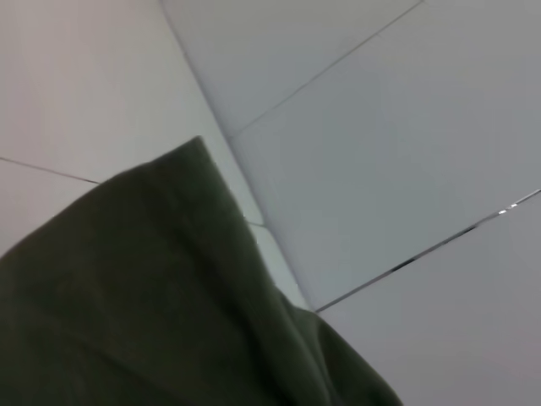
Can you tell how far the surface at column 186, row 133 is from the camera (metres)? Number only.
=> 0.845
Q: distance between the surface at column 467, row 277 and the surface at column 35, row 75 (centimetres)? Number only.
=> 66.4
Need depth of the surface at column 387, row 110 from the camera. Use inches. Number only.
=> 34.8
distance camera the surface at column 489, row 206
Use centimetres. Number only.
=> 80.4
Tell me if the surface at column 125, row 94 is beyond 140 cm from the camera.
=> no
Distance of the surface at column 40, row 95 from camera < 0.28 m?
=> no
